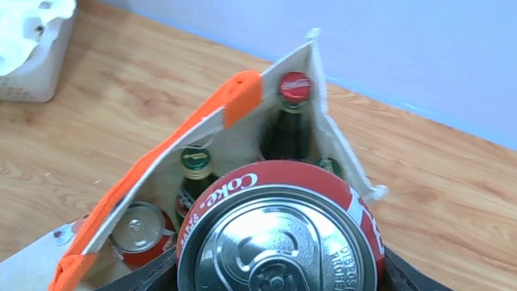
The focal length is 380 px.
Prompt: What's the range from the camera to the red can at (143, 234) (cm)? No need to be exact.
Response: 36 cm.

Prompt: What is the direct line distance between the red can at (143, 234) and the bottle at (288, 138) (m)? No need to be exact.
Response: 0.17 m.

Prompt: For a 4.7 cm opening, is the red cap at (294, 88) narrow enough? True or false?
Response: True.

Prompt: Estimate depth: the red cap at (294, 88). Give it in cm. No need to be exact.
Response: 30 cm.

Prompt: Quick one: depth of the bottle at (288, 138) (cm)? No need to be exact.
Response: 36 cm.

